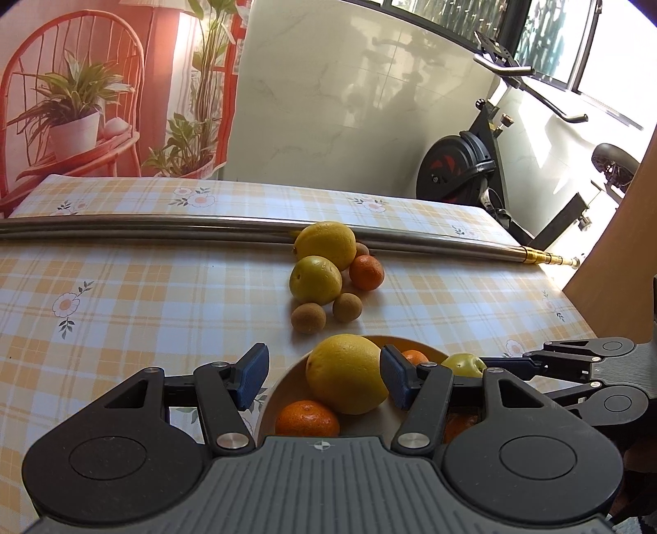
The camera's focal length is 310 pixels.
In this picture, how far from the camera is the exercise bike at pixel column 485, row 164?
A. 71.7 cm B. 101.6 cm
B.
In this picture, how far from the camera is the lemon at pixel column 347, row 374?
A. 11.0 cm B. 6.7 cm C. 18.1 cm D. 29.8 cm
C.
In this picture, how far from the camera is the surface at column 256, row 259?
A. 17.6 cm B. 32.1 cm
B.
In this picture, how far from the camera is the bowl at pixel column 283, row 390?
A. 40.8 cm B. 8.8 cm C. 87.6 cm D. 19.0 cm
D.
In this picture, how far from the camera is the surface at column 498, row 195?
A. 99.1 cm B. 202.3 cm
A.
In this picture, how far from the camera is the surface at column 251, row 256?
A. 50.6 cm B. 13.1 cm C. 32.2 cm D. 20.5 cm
C.
